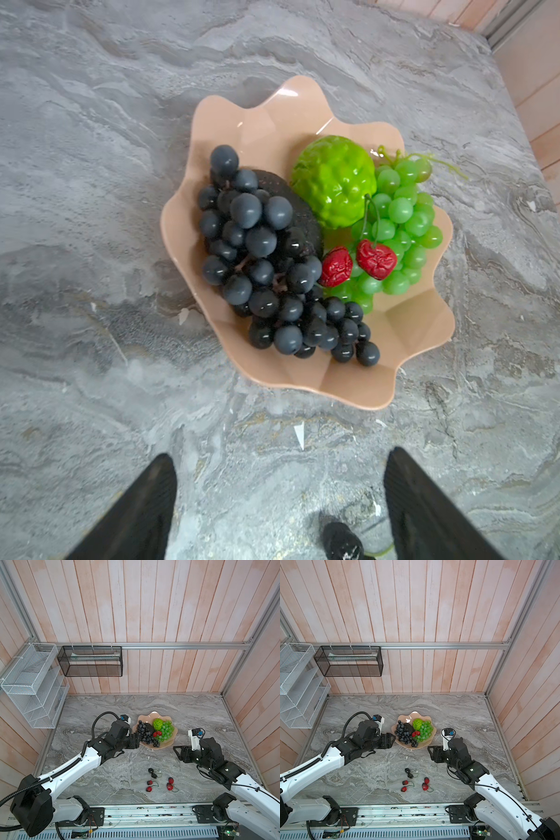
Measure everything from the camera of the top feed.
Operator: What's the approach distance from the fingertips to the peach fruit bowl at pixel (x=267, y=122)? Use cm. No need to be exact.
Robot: about 24 centimeters
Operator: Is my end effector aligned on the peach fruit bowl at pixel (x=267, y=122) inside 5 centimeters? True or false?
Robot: false
